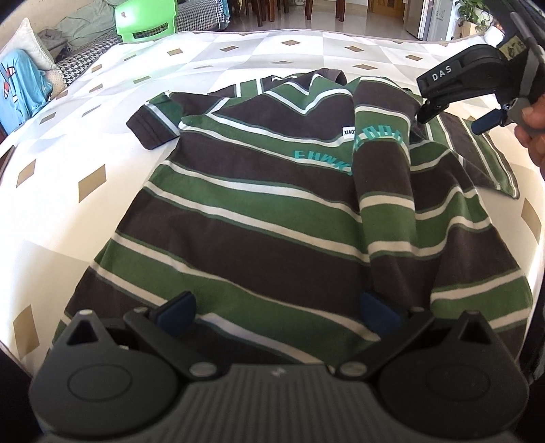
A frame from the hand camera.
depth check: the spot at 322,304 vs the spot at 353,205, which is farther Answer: The spot at 353,205
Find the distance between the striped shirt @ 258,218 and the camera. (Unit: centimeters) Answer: About 18.3 cm
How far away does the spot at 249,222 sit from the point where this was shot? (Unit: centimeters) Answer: About 18.1 cm
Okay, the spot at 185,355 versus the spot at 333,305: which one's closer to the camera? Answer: The spot at 185,355
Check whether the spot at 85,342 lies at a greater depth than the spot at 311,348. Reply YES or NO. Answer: NO
